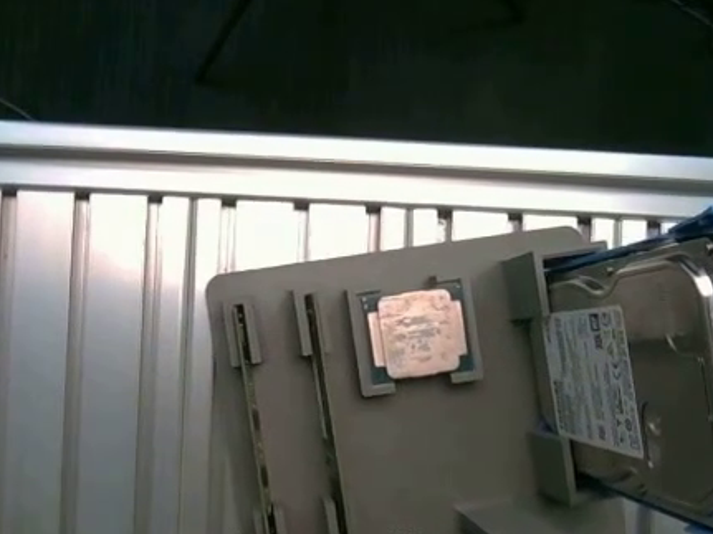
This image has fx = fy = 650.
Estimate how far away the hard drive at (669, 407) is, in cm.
24.0
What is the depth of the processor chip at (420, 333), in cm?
34.0
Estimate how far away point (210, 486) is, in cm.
35.2
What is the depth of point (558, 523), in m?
0.350
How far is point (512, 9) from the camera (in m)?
1.212
